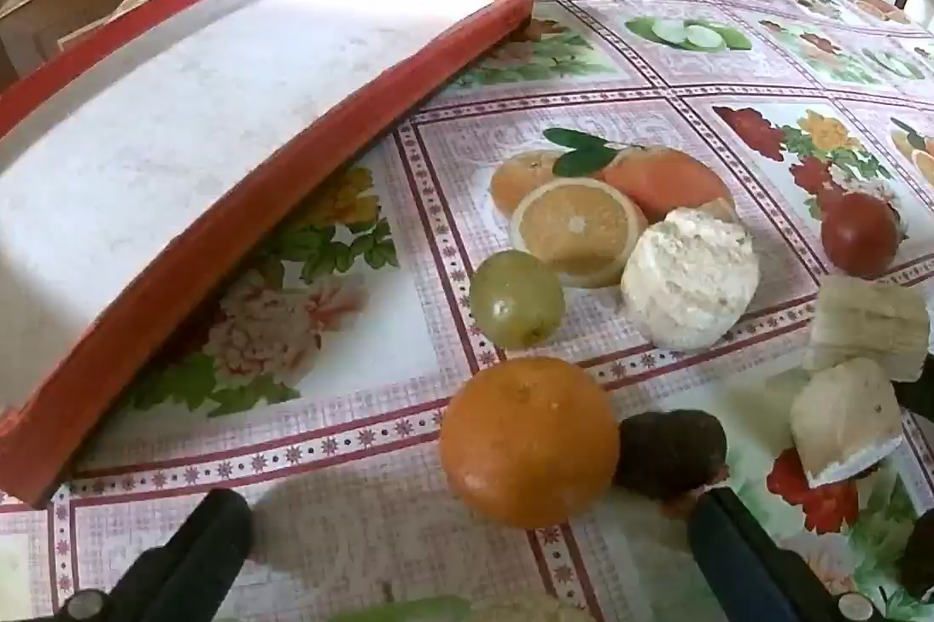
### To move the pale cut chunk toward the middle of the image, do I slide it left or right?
left

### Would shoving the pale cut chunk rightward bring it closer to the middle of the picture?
no

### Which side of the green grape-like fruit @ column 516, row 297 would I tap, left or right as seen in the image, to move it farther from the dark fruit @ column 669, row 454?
right

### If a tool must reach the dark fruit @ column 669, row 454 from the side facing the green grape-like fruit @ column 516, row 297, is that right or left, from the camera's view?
left

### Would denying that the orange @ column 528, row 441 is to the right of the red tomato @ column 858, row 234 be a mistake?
no

